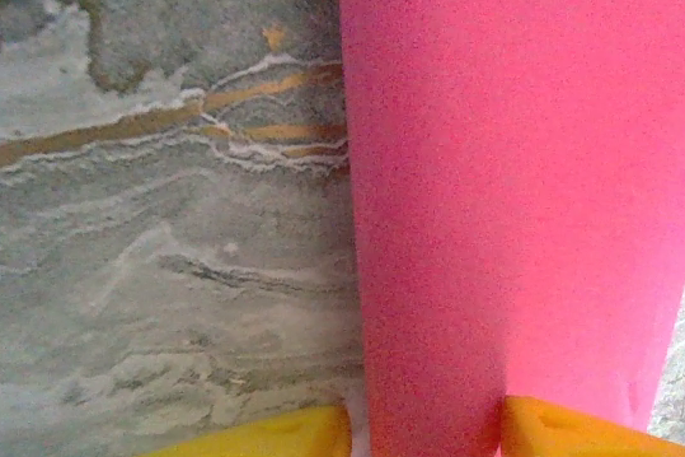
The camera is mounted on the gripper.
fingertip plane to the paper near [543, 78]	0.014 m
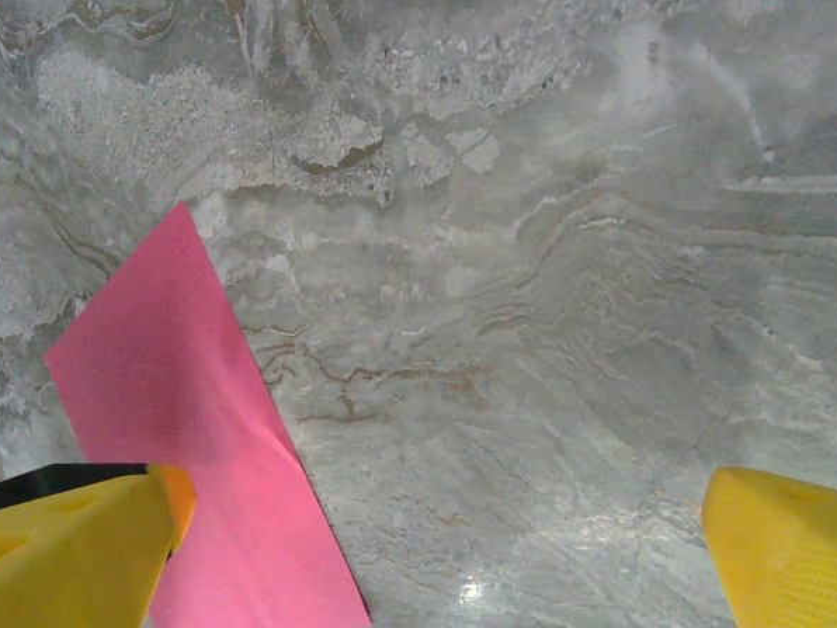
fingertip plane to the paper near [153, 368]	0.158 m
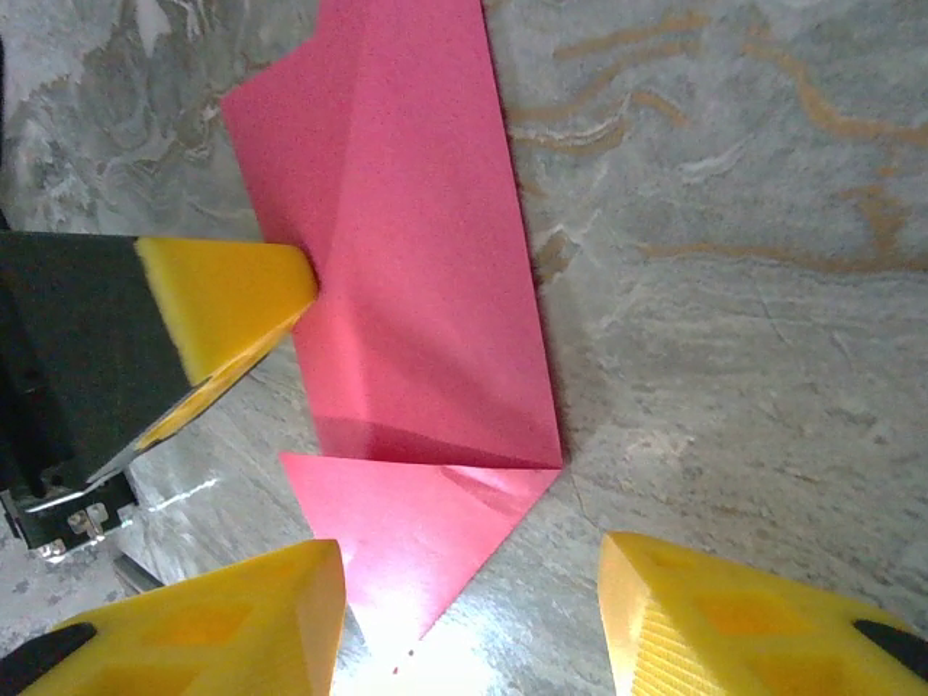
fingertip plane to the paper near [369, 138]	0.057 m
